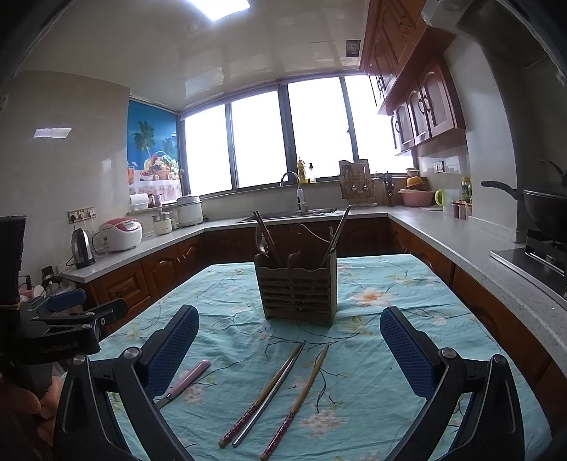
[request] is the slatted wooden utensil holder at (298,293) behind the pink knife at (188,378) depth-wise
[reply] Yep.
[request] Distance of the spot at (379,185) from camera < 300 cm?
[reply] Yep.
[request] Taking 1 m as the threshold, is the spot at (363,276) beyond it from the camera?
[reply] Nope.
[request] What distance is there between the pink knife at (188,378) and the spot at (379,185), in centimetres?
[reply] roughly 184.9 cm
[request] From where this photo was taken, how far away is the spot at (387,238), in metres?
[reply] Looks like 1.415 m.
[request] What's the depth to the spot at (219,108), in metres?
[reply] Somewhere near 2.124 m.
